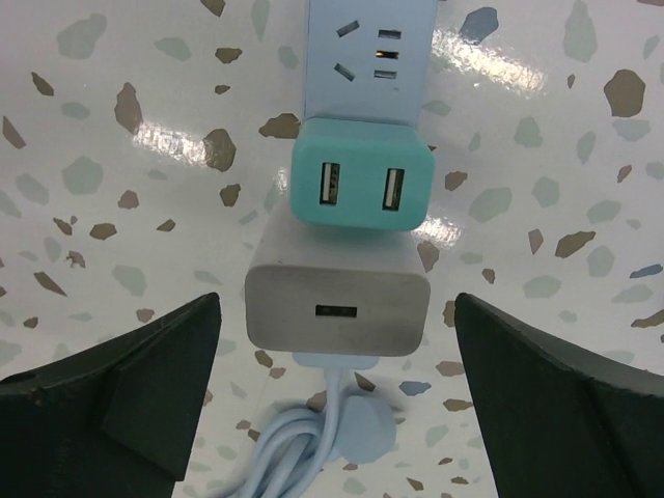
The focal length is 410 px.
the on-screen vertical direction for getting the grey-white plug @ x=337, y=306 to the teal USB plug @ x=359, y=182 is up
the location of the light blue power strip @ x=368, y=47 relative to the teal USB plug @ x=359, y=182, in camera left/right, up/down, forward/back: 0.5 cm to the right, 5.2 cm up and 2.8 cm forward
